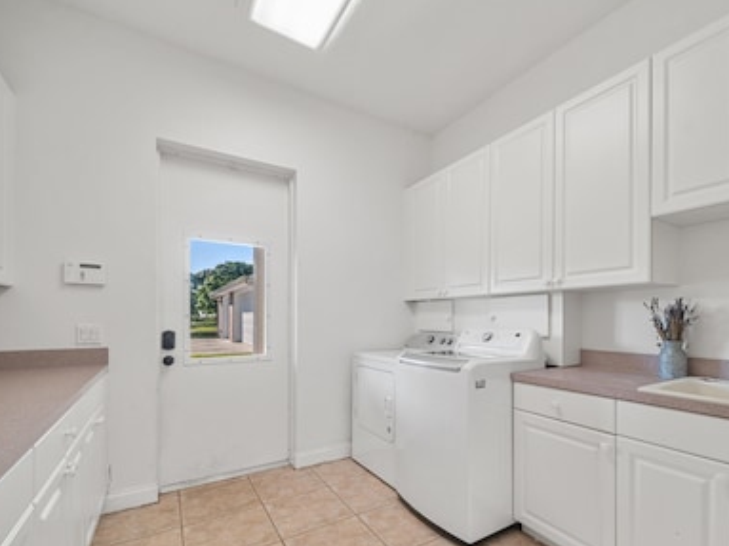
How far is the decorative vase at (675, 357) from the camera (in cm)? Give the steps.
Edge pixels: (671, 338), (671, 380)
Actual span ≈ 18.9 cm
Span in the image = 380 - 338 = 42 px
Focal length ≈ 390 px
Depth = focal length × actual span / span in the image = 390 × 18.9 / 42 = 175.5 cm
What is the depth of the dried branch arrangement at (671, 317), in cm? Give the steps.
Edge pixels: (644, 307), (697, 307)
Actual span ≈ 24.8 cm
Span in the image = 697 - 644 = 53 px
Depth = focal length × actual span / span in the image = 390 × 24.8 / 53 = 182.5 cm
